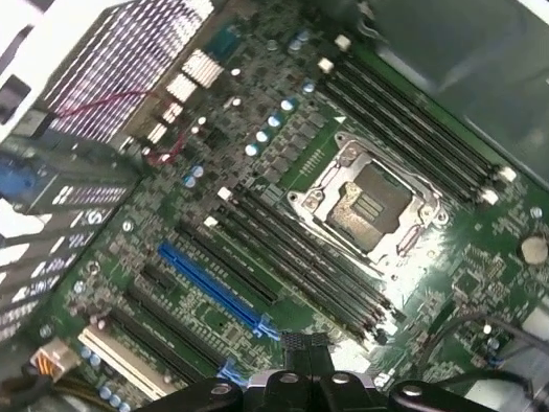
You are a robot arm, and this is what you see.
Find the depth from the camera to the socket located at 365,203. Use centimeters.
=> 29.8 cm
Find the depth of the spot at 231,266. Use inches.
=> 11.6 in
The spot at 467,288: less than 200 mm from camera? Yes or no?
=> No
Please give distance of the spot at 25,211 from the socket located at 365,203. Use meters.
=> 0.210 m
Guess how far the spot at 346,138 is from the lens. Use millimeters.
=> 299 mm
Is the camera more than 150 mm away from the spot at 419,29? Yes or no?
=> Yes
